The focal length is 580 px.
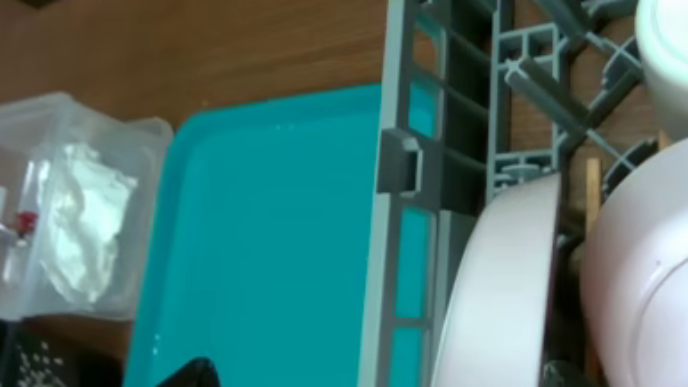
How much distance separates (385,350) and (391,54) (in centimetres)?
13.0

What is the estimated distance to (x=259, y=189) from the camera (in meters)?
0.46

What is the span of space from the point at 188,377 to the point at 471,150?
9.64 inches

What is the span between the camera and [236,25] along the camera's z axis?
52.9 cm

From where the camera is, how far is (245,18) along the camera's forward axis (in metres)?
0.52

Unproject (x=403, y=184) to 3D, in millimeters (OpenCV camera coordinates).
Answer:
(27, -4, 262)

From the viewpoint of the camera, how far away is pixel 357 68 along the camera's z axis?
417 mm

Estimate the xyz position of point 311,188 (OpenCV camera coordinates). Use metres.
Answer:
(-0.023, -0.004, 0.419)

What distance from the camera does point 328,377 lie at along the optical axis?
373 millimetres

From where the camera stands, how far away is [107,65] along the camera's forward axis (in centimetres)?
68.1

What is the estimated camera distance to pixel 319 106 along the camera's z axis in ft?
1.39

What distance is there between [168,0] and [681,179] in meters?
0.58

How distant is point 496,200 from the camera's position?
0.506 feet

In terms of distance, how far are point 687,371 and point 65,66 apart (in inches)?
30.91

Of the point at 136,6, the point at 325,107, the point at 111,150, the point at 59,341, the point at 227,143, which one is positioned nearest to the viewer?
the point at 325,107

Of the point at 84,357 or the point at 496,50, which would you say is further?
the point at 84,357

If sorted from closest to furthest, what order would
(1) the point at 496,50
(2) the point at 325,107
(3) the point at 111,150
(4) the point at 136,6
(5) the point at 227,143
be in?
1. (1) the point at 496,50
2. (2) the point at 325,107
3. (5) the point at 227,143
4. (3) the point at 111,150
5. (4) the point at 136,6

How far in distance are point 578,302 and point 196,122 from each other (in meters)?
0.36

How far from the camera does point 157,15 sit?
2.070ft

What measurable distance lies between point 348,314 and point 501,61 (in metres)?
0.18

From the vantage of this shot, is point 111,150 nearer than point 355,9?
No

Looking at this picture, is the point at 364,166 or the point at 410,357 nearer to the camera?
the point at 410,357

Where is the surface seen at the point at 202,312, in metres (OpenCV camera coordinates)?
(-0.112, 0.095, 0.470)
